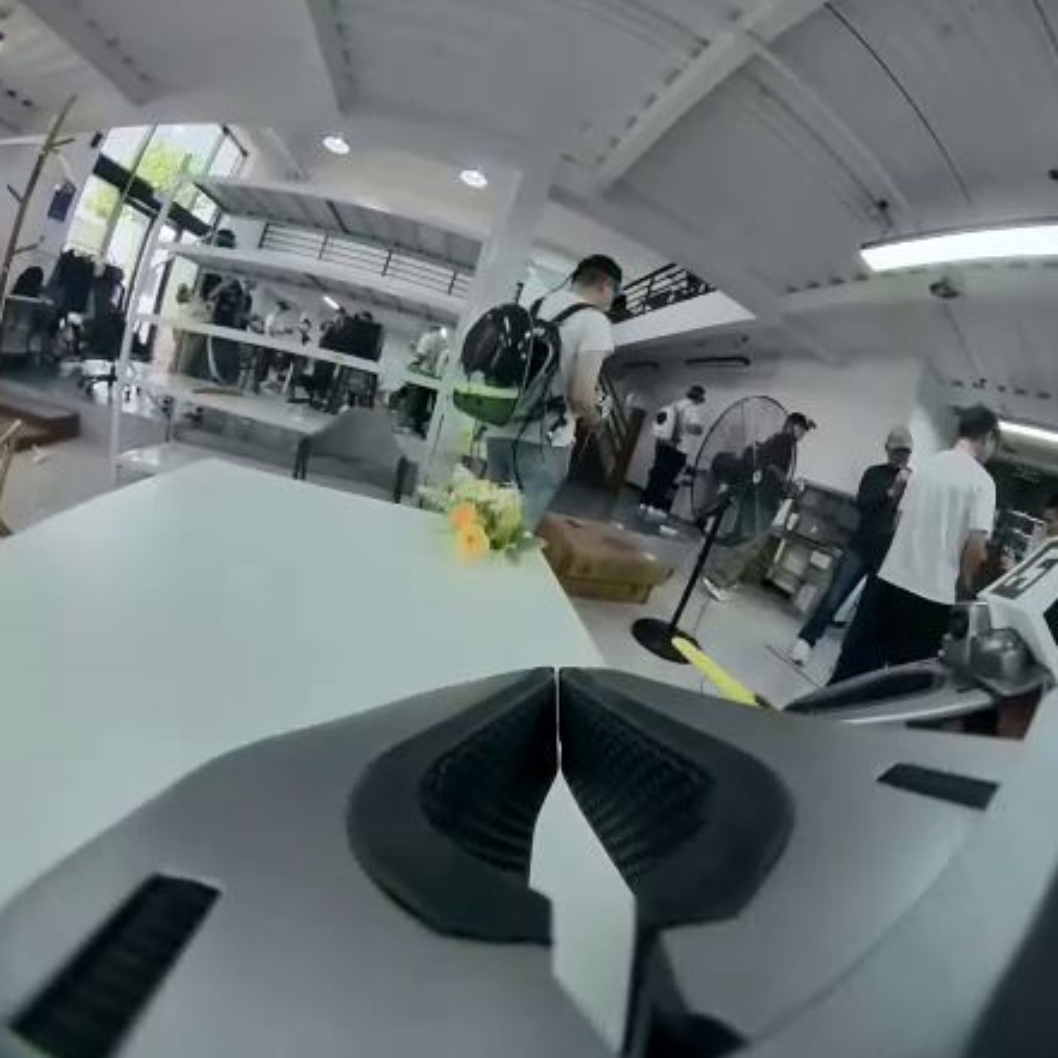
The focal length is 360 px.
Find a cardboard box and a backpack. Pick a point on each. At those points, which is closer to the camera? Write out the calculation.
Cardboard box: pixel (598, 552), depth ≈ 217.9 cm
Backpack: pixel (512, 349), depth ≈ 110.4 cm
Comparison: 110.4 < 217.9
Answer: backpack
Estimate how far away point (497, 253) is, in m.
2.135
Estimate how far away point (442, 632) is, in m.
0.316
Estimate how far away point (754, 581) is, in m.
3.857
